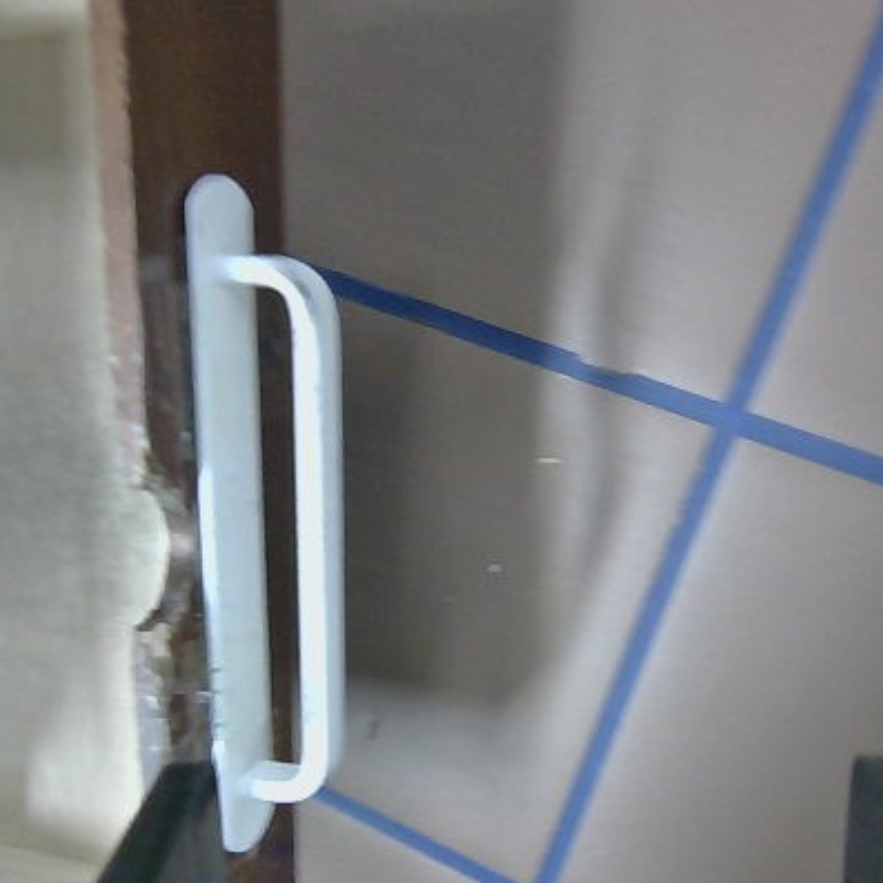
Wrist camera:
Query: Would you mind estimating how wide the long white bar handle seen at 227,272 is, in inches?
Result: 1.6
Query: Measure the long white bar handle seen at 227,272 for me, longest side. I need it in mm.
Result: 160
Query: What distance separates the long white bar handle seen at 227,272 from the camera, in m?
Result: 0.280
